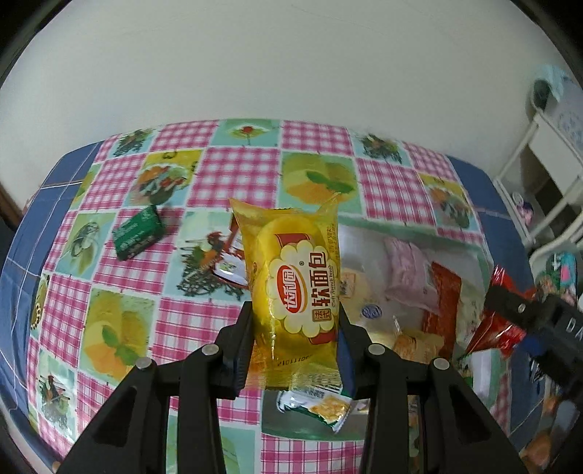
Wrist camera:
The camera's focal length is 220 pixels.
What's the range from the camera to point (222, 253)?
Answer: Along the camera's viewing axis, point (222, 253) is 22.4 centimetres out.
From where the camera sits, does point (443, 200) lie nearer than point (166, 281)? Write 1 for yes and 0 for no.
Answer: 0
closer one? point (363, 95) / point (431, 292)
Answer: Of point (363, 95) and point (431, 292), nearest the camera position is point (431, 292).
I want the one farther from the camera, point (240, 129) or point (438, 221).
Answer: Between point (240, 129) and point (438, 221), the one lying at greater depth is point (240, 129).
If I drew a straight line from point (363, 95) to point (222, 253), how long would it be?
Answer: Going straight from point (363, 95) to point (222, 253) covers 36.2 centimetres.
